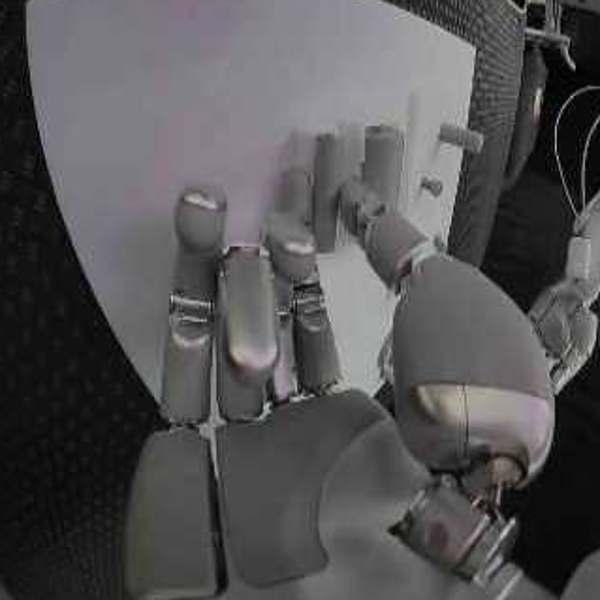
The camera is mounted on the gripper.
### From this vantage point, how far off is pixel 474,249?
From the lens, pixel 474,249 is about 21.2 in away.

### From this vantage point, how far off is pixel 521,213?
From the lens, pixel 521,213 is about 58.5 in away.

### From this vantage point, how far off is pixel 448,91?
From the lens, pixel 448,91 is about 7.3 in away.

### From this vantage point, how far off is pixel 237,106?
From the lens, pixel 237,106 is about 3.8 in away.

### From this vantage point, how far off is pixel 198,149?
From the lens, pixel 198,149 is about 3.8 in away.

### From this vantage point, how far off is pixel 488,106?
From the lens, pixel 488,106 is about 11.1 in away.

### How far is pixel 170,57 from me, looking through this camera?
In this image, the depth of pixel 170,57 is roughly 2.9 in.

